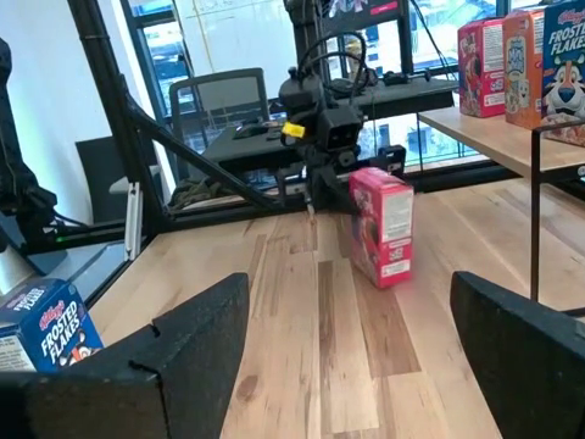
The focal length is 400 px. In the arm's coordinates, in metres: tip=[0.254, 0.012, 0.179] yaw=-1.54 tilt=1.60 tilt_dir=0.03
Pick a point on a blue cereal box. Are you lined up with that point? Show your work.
Blue cereal box: pixel (37, 335)
Going straight down, the gripper lands: below the image
Gap right in the image ≈ -0.233 m
Gap up in the image ≈ 0.146 m
Image right, in the arm's axes = (cos(yaw), sin(yaw)) = (cos(-1.54), sin(-1.54)) = (0.031, -1.000)
Image up, in the arm's axes = (-sin(yaw), cos(yaw)) = (1.000, 0.031)
Move = gap right · image right + gap up · image up = -0.233 · (0.031, -1.000) + 0.146 · (1.000, 0.031) = (0.139, 0.238) m
Goal = tip + move = (0.254, 0.012) + (0.139, 0.238) = (0.393, 0.250) m
Length of the move = √(0.139² + 0.238²) = 0.276 m
Lined up (within 0.02 m)? 0.276 ≥ 0.02, so no
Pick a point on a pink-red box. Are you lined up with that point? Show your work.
Pink-red box: pixel (380, 194)
Going straight down, the gripper lands: below the image
Gap right in the image ≈ 0.046 m
Gap up in the image ≈ 0.313 m
Image right, in the arm's axes = (cos(yaw), sin(yaw)) = (cos(-1.54), sin(-1.54)) = (0.031, -1.000)
Image up, in the arm's axes = (-sin(yaw), cos(yaw)) = (1.000, 0.031)
Move = gap right · image right + gap up · image up = 0.046 · (0.031, -1.000) + 0.313 · (1.000, 0.031) = (0.314, -0.036) m
Goal = tip + move = (0.254, 0.012) + (0.314, -0.036) = (0.568, -0.024) m
Length of the move = √(0.314² + (-0.036)²) = 0.316 m
Lined up (within 0.02 m)? 0.316 ≥ 0.02, so no
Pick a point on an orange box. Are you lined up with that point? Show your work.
Orange box: pixel (524, 20)
Going straight down, the gripper lands: below the image
Gap right in the image ≈ 0.222 m
Gap up in the image ≈ 0.364 m
Image right, in the arm's axes = (cos(yaw), sin(yaw)) = (cos(-1.54), sin(-1.54)) = (0.031, -1.000)
Image up, in the arm's axes = (-sin(yaw), cos(yaw)) = (1.000, 0.031)
Move = gap right · image right + gap up · image up = 0.222 · (0.031, -1.000) + 0.364 · (1.000, 0.031) = (0.371, -0.211) m
Goal = tip + move = (0.254, 0.012) + (0.371, -0.211) = (0.625, -0.199) m
Length of the move = √(0.371² + (-0.211)²) = 0.427 m
Lined up (within 0.02 m)? 0.427 ≥ 0.02, so no
